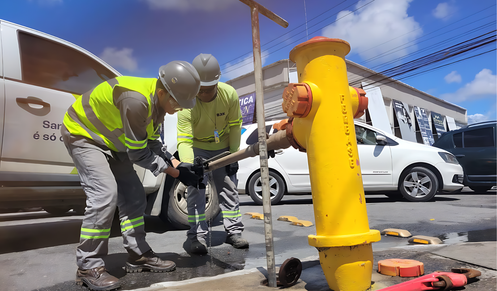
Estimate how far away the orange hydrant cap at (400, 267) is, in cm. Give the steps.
Endpoints: (378, 266), (423, 269)
True size ≈ 24.3 cm
Apparent size = sqrt((423 - 378)^2 + (269 - 266)^2) = 45 px
Focal length ≈ 330 px
Depth = focal length * true size / apparent size = 330 * 24.3 / 45 = 178.2 cm
